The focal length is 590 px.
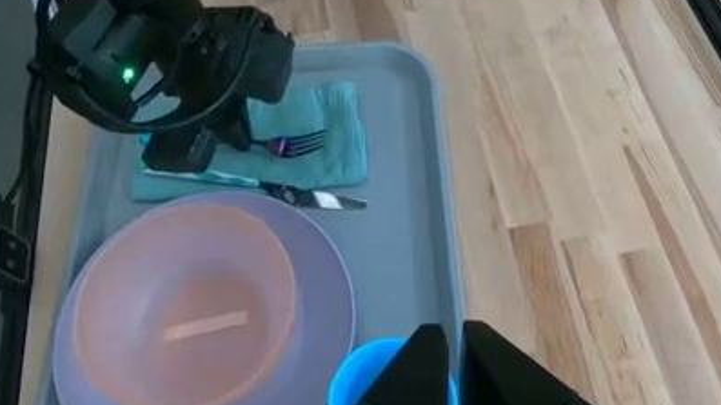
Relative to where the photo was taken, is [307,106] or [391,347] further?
[307,106]

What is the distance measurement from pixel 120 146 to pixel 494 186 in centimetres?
38.6

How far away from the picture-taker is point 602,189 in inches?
21.67

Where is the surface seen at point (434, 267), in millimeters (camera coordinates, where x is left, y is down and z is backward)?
(-68, 59, -520)

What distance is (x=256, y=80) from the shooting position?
18.93 inches

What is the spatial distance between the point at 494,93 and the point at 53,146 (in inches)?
18.53

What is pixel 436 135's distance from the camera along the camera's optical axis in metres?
0.58

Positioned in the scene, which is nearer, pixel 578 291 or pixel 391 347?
pixel 391 347

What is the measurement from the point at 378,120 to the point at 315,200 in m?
0.11

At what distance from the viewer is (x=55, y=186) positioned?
61.1 centimetres

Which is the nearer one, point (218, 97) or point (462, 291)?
point (218, 97)

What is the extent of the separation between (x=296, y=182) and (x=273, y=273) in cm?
11.1

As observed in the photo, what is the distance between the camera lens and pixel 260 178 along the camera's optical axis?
0.58 metres

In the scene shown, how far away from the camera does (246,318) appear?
0.51 metres

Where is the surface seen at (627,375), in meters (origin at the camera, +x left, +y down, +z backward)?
(-0.220, 0.141, -0.457)

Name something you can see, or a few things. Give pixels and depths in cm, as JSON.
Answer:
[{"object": "tray", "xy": [409, 189], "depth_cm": 56.6}]

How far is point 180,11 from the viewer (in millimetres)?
440

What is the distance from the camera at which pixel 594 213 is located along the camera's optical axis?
53.7cm
